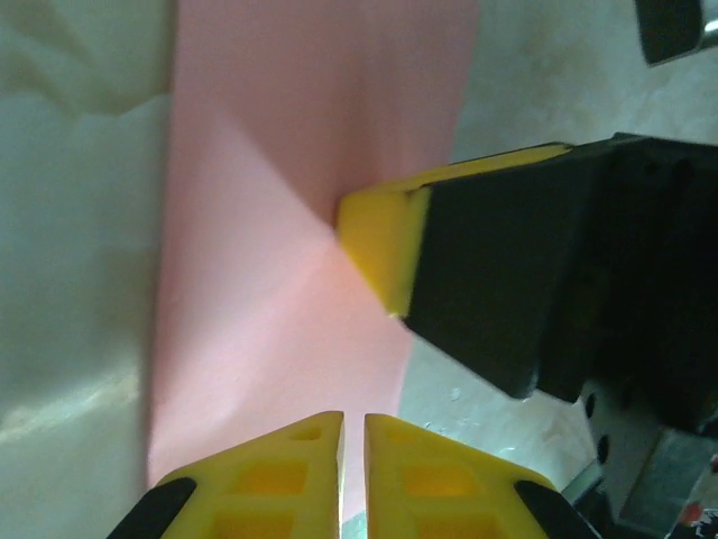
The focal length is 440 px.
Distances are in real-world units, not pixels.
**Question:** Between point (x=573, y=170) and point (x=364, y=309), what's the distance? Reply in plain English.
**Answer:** The vector from point (x=573, y=170) to point (x=364, y=309) has a length of 0.083 meters.

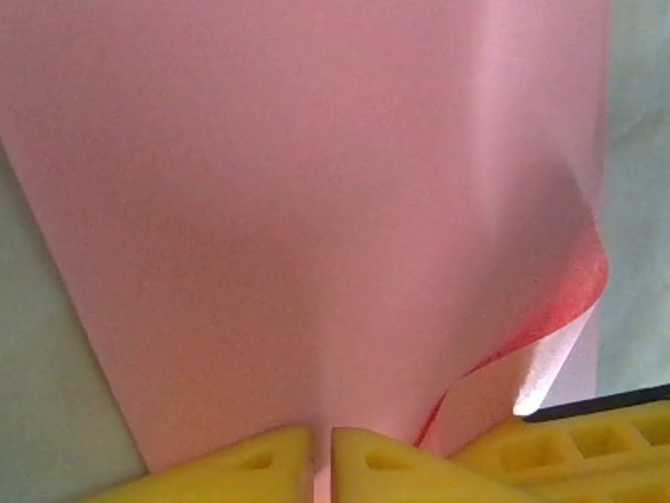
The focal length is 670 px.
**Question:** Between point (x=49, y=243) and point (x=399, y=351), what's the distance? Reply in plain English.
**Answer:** The vector from point (x=49, y=243) to point (x=399, y=351) has a length of 0.059 meters.

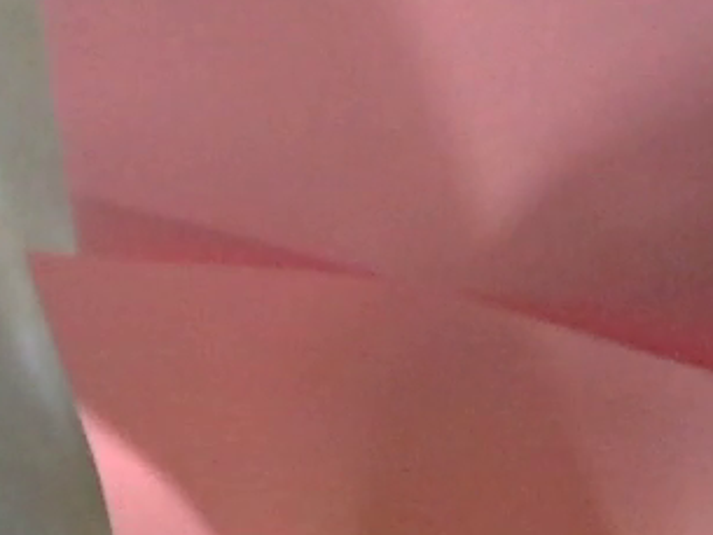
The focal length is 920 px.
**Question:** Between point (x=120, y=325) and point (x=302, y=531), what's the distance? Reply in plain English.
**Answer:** The vector from point (x=120, y=325) to point (x=302, y=531) has a length of 0.030 meters.

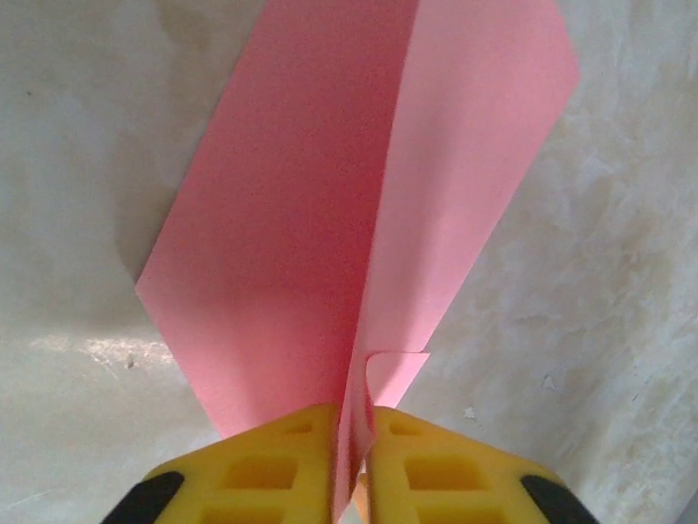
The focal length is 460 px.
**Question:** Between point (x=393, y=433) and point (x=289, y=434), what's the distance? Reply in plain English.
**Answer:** The vector from point (x=393, y=433) to point (x=289, y=434) has a length of 0.018 meters.

